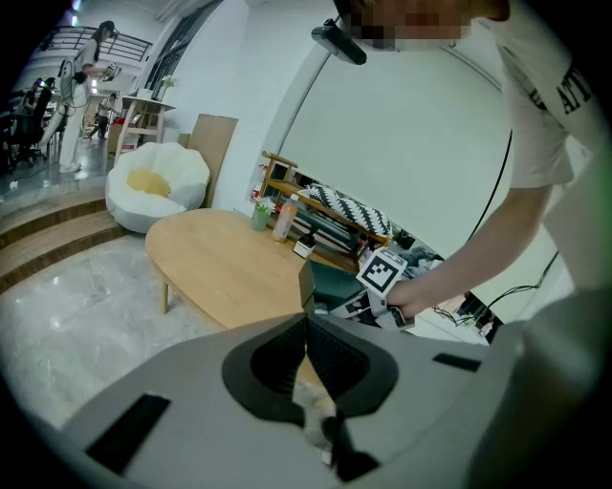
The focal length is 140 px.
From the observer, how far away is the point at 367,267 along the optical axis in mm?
257

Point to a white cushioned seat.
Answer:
(158, 180)

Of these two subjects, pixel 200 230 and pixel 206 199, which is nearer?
pixel 200 230

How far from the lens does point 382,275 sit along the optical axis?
0.788 feet

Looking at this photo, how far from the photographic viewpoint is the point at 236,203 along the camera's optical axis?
112.9 cm

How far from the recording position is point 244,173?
3.351 feet

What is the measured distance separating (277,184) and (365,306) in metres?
0.628

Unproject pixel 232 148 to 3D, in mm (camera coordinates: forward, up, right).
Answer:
(987, 794, -613)

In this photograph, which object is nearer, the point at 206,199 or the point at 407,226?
the point at 407,226

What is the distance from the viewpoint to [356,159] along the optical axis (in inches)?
37.49

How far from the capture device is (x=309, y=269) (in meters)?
0.436

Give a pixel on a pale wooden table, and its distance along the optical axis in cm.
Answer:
[221, 267], 38.7 cm

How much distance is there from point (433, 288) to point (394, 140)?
1104 mm

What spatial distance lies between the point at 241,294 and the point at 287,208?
365 millimetres

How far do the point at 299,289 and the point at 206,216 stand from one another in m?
0.515

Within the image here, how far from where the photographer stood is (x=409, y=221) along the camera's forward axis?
0.967m

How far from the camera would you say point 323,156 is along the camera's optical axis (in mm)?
1011

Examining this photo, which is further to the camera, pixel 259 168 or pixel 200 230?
pixel 259 168

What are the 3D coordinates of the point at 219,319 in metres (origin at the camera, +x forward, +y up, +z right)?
(0.267, -0.164, -0.192)
